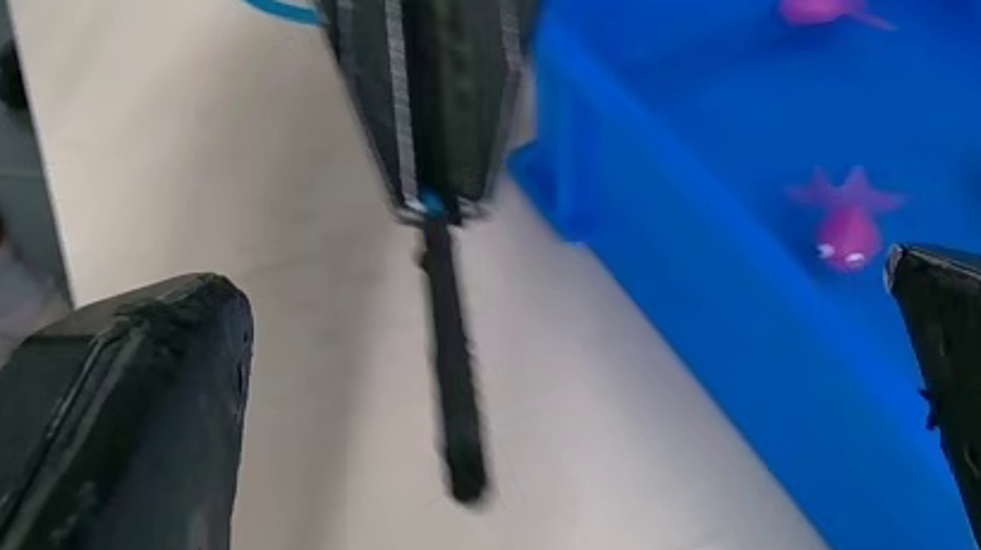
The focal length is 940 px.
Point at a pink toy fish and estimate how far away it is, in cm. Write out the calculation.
Position in the image: (848, 230)
Edges: (800, 187), (881, 242)
Size in pixels = √((881 − 800)² + (242 − 187)²) = 98 px
Real size ≈ 3.1 cm
Depth = focal length × real size ÷ size in pixels = 940 × 3.1 ÷ 98 = 29.7 cm
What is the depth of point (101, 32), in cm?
38.7
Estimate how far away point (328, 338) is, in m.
0.293
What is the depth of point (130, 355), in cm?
7.1
